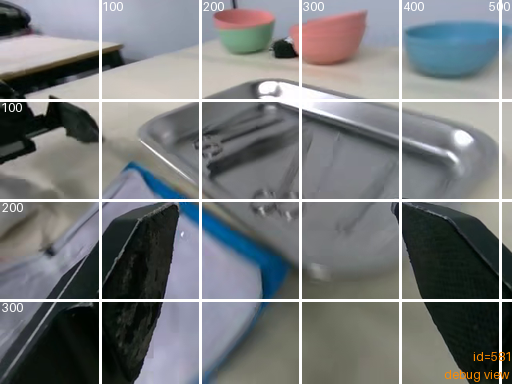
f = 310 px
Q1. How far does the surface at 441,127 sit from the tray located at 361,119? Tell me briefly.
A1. Straight line: 0.076 m.

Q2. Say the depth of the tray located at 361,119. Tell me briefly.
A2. Depth: 0.315 m.

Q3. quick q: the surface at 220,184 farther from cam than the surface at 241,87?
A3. no

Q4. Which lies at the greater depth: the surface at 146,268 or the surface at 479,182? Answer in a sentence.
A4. The more distant is the surface at 479,182.

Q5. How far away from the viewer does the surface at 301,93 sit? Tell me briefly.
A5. 0.371 m or so.

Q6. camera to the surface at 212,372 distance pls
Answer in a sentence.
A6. Its depth is about 0.138 m.

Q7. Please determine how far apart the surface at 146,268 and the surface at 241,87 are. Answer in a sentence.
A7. I'd say 0.363 m.

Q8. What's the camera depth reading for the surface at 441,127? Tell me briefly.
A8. About 0.259 m from the camera.

